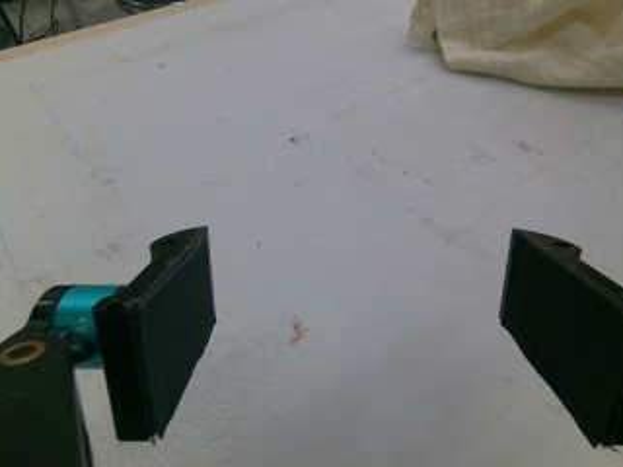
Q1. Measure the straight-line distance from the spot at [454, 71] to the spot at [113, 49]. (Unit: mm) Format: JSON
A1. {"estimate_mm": 291}

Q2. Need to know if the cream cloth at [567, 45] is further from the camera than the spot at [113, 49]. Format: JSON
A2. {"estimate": false}

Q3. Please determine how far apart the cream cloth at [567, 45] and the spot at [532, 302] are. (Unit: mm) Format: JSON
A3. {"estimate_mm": 302}

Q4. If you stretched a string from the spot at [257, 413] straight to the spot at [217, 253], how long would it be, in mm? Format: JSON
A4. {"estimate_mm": 83}

